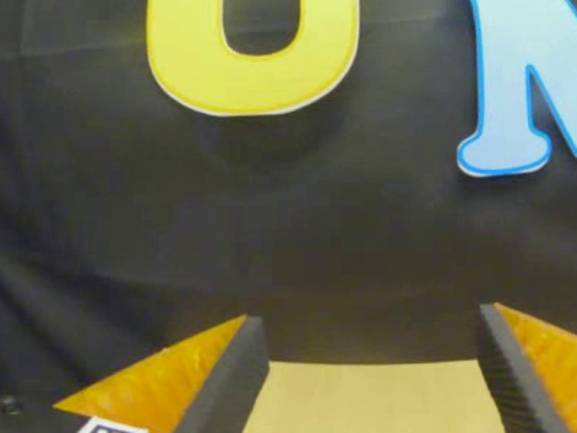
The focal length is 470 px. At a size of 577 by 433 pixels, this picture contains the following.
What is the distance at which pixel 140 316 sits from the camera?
28.97 inches

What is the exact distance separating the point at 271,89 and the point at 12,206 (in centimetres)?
52.3

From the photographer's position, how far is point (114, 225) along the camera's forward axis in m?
0.643

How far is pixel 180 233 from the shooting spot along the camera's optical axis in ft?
2.035

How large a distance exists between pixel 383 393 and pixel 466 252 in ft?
0.806

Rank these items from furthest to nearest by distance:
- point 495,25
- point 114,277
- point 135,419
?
point 114,277, point 495,25, point 135,419

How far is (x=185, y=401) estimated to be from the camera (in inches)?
4.02

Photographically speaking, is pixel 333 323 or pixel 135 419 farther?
pixel 333 323

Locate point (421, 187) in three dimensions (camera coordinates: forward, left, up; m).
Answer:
(0.512, -0.151, 0.035)

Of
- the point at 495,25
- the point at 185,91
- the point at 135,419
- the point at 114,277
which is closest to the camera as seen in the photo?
the point at 135,419

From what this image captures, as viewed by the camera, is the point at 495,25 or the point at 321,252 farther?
the point at 321,252

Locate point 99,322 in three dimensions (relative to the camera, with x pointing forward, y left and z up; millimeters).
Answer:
(758, 335, -225)

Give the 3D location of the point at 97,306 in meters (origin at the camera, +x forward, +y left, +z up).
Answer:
(0.747, 0.330, -0.189)

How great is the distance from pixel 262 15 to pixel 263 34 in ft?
0.083

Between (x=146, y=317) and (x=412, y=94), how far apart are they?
1.849 ft

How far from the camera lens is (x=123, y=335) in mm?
761

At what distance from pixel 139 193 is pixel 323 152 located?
265mm

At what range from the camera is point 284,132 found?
52.5 cm

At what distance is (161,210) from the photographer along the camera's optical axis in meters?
0.614

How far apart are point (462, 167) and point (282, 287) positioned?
0.290 metres

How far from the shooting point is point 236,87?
1.651ft

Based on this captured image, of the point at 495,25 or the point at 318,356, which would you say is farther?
the point at 318,356

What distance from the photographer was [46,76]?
23.16 inches
